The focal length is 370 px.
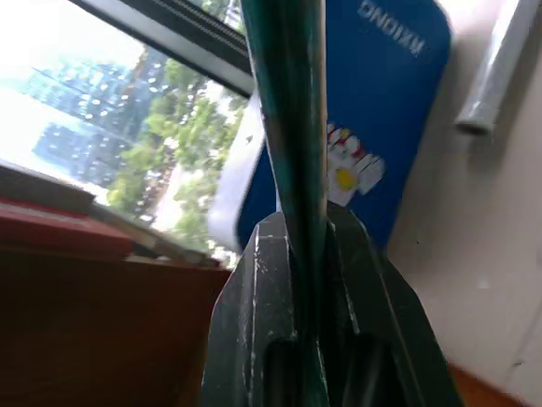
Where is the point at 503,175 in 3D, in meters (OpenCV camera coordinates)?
(0.214, -0.025, 0.337)

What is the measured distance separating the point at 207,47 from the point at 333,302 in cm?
107.3

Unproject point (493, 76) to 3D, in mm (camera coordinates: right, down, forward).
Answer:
(220, -126, 360)

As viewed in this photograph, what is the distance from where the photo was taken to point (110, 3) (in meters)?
0.95

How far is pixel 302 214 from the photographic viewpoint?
0.07 m

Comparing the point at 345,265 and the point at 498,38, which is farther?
the point at 498,38

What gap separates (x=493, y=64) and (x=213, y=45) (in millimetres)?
818

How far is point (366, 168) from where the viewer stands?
392 millimetres

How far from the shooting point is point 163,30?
3.260 ft

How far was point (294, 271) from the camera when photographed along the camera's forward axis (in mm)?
69

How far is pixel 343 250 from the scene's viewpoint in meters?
0.07

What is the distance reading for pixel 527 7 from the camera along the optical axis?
36.8cm

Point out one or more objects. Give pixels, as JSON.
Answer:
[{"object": "wide window", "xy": [110, 97]}]

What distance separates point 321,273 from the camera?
0.239 feet

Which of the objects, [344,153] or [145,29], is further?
[145,29]

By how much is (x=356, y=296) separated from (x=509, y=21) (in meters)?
0.43

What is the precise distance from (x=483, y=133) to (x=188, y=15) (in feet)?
2.87

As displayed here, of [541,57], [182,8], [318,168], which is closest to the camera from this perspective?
[318,168]
